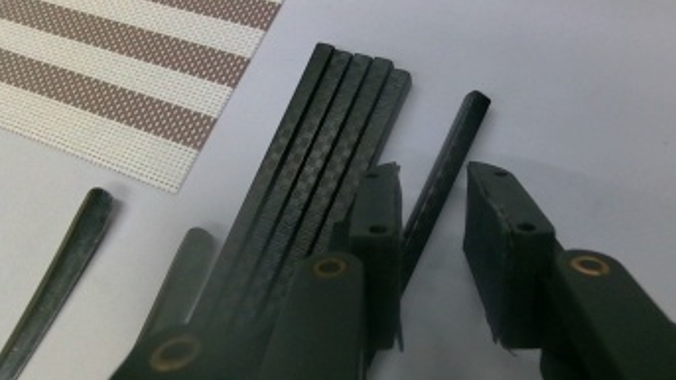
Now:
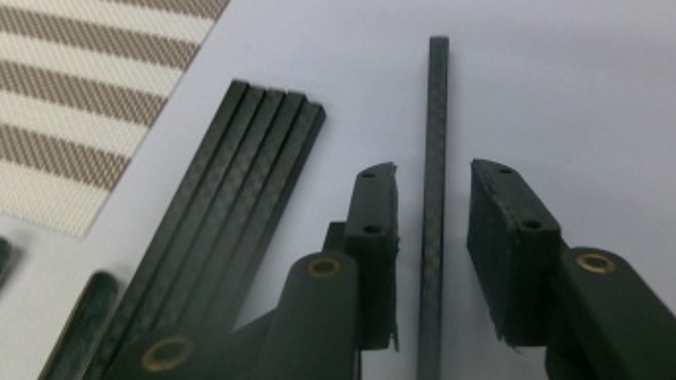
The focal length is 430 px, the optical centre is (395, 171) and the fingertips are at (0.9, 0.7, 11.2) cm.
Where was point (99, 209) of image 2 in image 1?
[189, 167]
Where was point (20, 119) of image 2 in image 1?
[109, 74]
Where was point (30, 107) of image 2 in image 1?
[117, 62]
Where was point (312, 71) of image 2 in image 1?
[396, 37]
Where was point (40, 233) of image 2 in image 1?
[136, 187]
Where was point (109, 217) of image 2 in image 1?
[200, 176]
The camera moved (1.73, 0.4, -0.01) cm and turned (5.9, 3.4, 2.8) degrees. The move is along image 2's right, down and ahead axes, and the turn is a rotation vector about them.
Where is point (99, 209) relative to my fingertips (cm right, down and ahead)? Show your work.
Match in image 1: (189, 167)
Lens distortion: small
With the camera's turn undone = (189, 167) rotated by (-5.9, -3.4, -2.8) degrees = (157, 223)
Shift in x = 157 - 99 = 58 px
Pixels from centre = 157 - 395 = -238 px
Depth = (focal length * move right - pixels from centre * move ahead) / shift = (430 * 1.73 - (-238) * (-0.01)) / 58 = (743.9 - 2.38) / 58 = 741.52 / 58 = 12.8 cm
Right of the camera = (x - centre x) * depth / focal length = (99 - 395) * 12.8 / 430 = -8.8 cm
Down from the camera = (y - centre y) * depth / focal length = (209 - 171) * 12.8 / 430 = 1.1 cm
Offset = (right, down, depth) - fingertips = (-8.8, 1.1, 12.8) - (0.9, 0.7, 11.2) = (-9.7, 0.4, 1.6) cm
Between the fingers? no
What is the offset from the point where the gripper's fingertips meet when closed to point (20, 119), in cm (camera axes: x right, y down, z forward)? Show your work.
Match in image 1: (109, 74)
Lens distortion: small
With the camera's turn undone = (109, 74) rotated by (-5.9, -3.4, -2.8) degrees = (72, 131)
Shift in x = 72 - 20 = 52 px
Pixels from centre = 72 - 395 = -323 px
Depth = (focal length * move right - pixels from centre * move ahead) / shift = (430 * 1.73 - (-323) * (-0.01)) / 52 = (743.9 - 3.23) / 52 = 740.67 / 52 = 14.2 cm
Right of the camera = (x - centre x) * depth / focal length = (20 - 395) * 14.2 / 430 = -12.4 cm
Down from the camera = (y - centre y) * depth / focal length = (119 - 171) * 14.2 / 430 = -1.7 cm
Offset = (right, down, depth) - fingertips = (-12.4, -1.7, 14.2) - (0.9, 0.7, 11.2) = (-13.3, -2.4, 3.0) cm
Between the fingers? no
